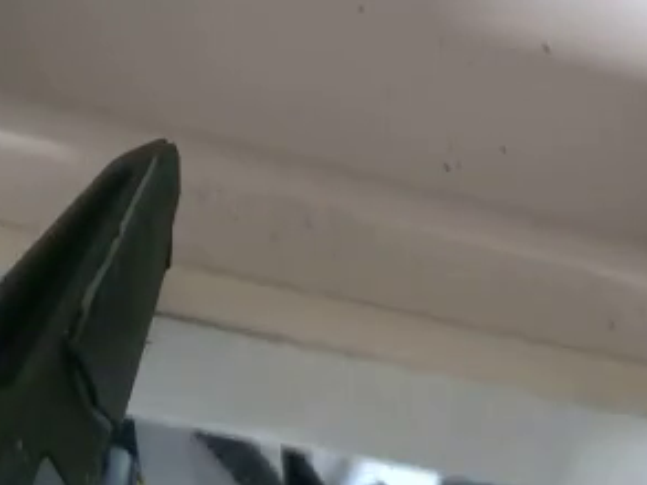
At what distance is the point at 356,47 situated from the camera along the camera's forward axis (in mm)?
255

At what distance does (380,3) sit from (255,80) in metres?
0.053

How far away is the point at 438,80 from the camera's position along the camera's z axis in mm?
256

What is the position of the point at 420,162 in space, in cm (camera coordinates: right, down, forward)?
(3.6, -3.0, 26.1)

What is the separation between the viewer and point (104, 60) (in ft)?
0.845

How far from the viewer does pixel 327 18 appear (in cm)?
25.3

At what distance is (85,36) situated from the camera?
0.840 ft

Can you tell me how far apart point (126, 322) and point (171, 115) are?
171 mm

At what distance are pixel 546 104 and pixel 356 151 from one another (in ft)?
0.237

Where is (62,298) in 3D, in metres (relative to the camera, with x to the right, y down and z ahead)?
(-0.031, 0.007, 0.092)

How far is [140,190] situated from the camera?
0.356ft

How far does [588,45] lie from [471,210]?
75mm

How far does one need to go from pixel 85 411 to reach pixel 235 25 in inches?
7.42

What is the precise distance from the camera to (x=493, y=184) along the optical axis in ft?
0.860

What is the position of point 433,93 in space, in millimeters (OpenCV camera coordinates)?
(41, -54, 257)

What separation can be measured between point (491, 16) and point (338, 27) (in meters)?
0.055

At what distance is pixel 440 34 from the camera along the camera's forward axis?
25.3cm

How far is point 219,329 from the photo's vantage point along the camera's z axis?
0.123m
